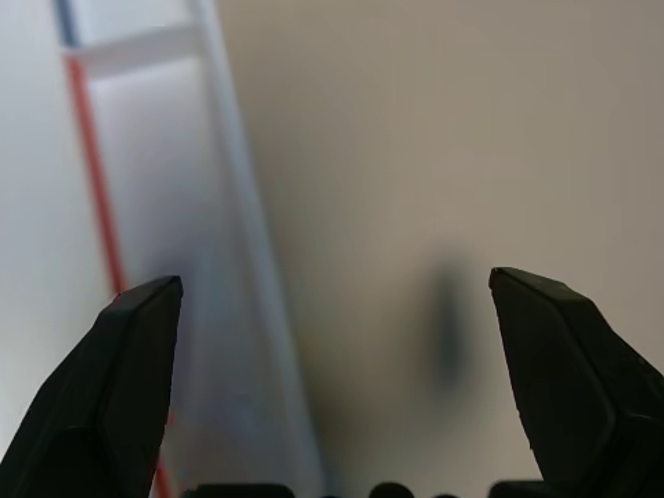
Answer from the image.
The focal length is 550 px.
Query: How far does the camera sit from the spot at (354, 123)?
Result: ~15.5 cm
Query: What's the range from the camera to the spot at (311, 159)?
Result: ~15.2 cm
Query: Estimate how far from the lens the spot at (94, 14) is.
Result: ~15.2 cm
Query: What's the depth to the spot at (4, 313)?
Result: ~13.9 cm
